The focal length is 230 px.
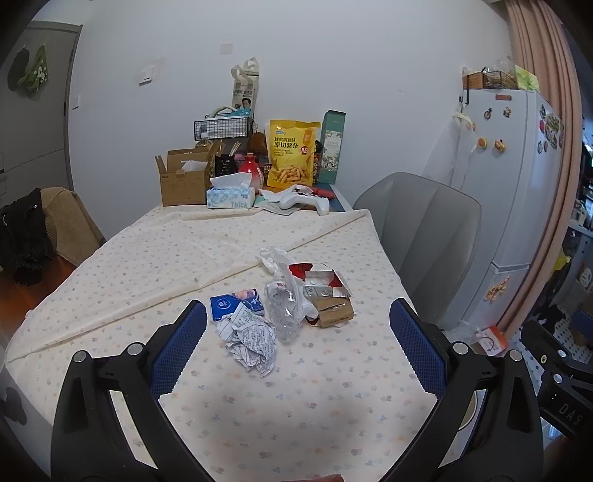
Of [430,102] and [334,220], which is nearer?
[334,220]

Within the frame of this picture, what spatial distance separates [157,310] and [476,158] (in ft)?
4.632

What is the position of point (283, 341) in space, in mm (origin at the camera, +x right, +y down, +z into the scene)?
(-17, 139, 283)

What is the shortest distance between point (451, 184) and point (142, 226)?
148.4cm

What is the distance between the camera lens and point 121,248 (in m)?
0.426

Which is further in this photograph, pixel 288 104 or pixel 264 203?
pixel 288 104

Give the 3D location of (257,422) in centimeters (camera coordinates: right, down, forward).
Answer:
(-4.1, 19.3, 17.6)

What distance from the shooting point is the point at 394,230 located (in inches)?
29.71

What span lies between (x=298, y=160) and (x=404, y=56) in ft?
2.868

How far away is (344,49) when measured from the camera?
84.4cm

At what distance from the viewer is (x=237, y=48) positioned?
825 mm

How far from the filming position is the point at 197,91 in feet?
3.003

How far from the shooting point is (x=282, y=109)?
0.993 meters

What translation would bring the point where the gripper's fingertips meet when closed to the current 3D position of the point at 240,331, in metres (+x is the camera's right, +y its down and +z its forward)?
(-0.063, 0.071, 0.105)

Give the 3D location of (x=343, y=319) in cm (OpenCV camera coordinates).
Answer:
(6.6, 11.4, 29.8)

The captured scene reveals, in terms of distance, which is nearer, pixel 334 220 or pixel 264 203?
pixel 334 220

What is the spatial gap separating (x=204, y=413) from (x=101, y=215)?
168.7 centimetres

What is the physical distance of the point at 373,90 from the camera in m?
0.941

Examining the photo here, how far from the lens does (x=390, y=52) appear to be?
83.3 centimetres

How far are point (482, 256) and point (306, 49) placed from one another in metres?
1.367

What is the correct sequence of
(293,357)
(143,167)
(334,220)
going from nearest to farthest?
1. (293,357)
2. (334,220)
3. (143,167)

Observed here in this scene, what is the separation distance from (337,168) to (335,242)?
631mm

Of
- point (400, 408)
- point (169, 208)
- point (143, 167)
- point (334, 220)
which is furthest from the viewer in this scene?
point (143, 167)

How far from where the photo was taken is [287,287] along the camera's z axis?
0.868 feet

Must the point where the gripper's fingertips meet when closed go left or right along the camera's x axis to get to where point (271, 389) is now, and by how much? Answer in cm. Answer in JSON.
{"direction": "left", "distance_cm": 2.8}

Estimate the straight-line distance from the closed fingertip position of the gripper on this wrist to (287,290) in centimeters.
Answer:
13.3

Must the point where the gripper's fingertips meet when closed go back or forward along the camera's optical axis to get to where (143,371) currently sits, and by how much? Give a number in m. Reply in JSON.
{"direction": "back", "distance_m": 0.074}
